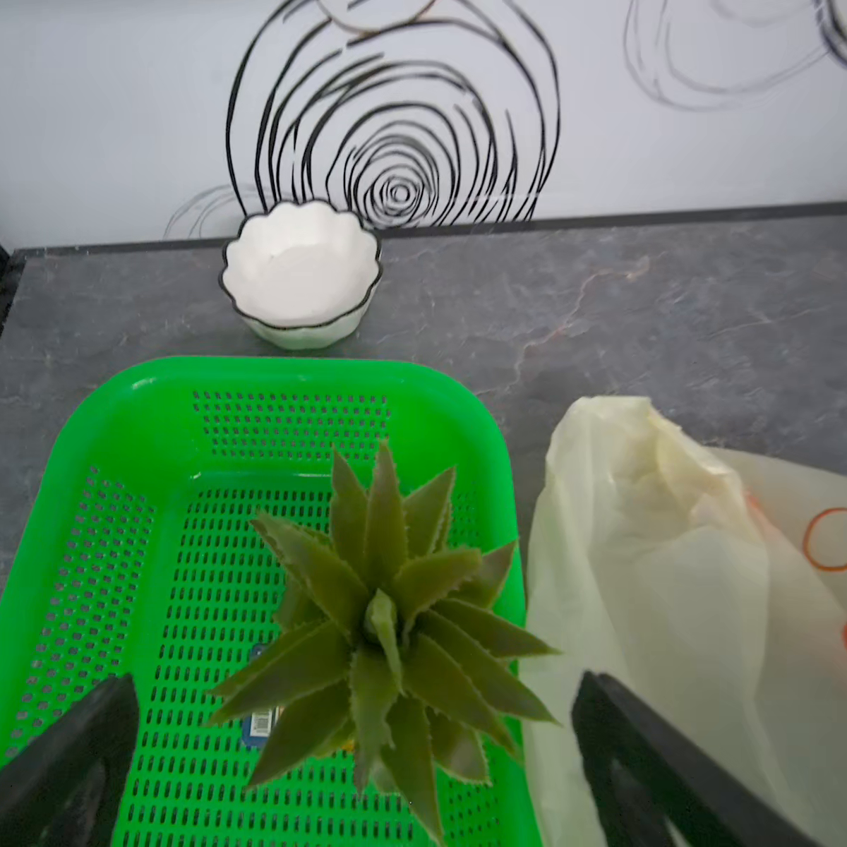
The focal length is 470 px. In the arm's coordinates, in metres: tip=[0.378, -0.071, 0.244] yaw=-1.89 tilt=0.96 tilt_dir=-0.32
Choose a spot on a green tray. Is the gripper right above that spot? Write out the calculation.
Green tray: at (133, 411)
Going straight down, the gripper lands at: (353, 697)
Error right in the image ≈ -0.140 m
Error up in the image ≈ 0.152 m
Image right, in the arm's axes = (cos(yaw), sin(yaw)) = (cos(-1.89), sin(-1.89)) = (-0.314, -0.949)
Image up, in the arm's axes = (-sin(yaw), cos(yaw)) = (0.949, -0.314)
Move = error right × image right + error up × image up = -0.140 × (-0.314, -0.949) + 0.152 × (0.949, -0.314) = (0.188, 0.085) m
New position = tip + move = (0.378, -0.071) + (0.188, 0.085) = (0.566, 0.014) m
Length of the move = √(0.188² + 0.085²) = 0.206 m
Lined up (within 0.02 m)? 0.206 ≥ 0.02, so no
